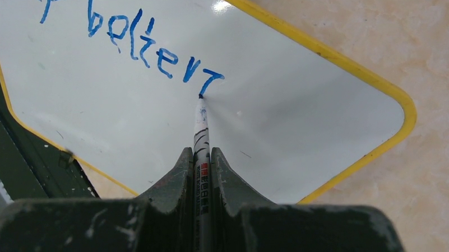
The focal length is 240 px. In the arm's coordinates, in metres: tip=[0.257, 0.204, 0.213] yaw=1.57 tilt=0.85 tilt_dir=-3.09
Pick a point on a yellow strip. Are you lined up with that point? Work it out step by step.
Yellow strip: at (306, 43)
Where the gripper would land if lowered straight down: (214, 131)
Gap right in the image ≈ 0.061 m
Gap up in the image ≈ 0.067 m
Image right, in the arm's axes = (cos(yaw), sin(yaw)) = (cos(1.57), sin(1.57)) = (0.001, 1.000)
Image up, in the arm's axes = (-sin(yaw), cos(yaw)) = (-1.000, 0.001)
Move = gap right * image right + gap up * image up = 0.061 * (0.001, 1.000) + 0.067 * (-1.000, 0.001) = (-0.067, 0.061) m
Target = tip + move = (0.257, 0.204) + (-0.067, 0.061) = (0.190, 0.265) m
Length of the move = sqrt((-0.067)^2 + 0.061^2) = 0.091 m
Lined up (within 0.02 m)? 0.091 >= 0.02, so no
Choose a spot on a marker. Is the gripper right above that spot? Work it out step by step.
Marker: at (200, 124)
Where the gripper would land if lowered straight down: (214, 131)
Gap right in the image ≈ -0.004 m
Gap up in the image ≈ 0.017 m
Image right, in the arm's axes = (cos(yaw), sin(yaw)) = (cos(1.57), sin(1.57)) = (0.001, 1.000)
Image up, in the arm's axes = (-sin(yaw), cos(yaw)) = (-1.000, 0.001)
Move = gap right * image right + gap up * image up = -0.004 * (0.001, 1.000) + 0.017 * (-1.000, 0.001) = (-0.017, -0.004) m
Target = tip + move = (0.257, 0.204) + (-0.017, -0.004) = (0.240, 0.200) m
Length of the move = sqrt((-0.017)^2 + (-0.004)^2) = 0.017 m
Lined up (within 0.02 m)? 0.017 < 0.02, so yes
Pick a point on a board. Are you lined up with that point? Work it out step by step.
Board: at (111, 54)
Where the gripper would land if lowered straight down: (214, 131)
Gap right in the image ≈ -0.081 m
Gap up in the image ≈ 0.073 m
Image right, in the arm's axes = (cos(yaw), sin(yaw)) = (cos(1.57), sin(1.57)) = (0.001, 1.000)
Image up, in the arm's axes = (-sin(yaw), cos(yaw)) = (-1.000, 0.001)
Move = gap right * image right + gap up * image up = -0.081 * (0.001, 1.000) + 0.073 * (-1.000, 0.001) = (-0.073, -0.081) m
Target = tip + move = (0.257, 0.204) + (-0.073, -0.081) = (0.184, 0.123) m
Length of the move = sqrt((-0.073)^2 + (-0.081)^2) = 0.109 m
Lined up (within 0.02 m)? 0.109 >= 0.02, so no
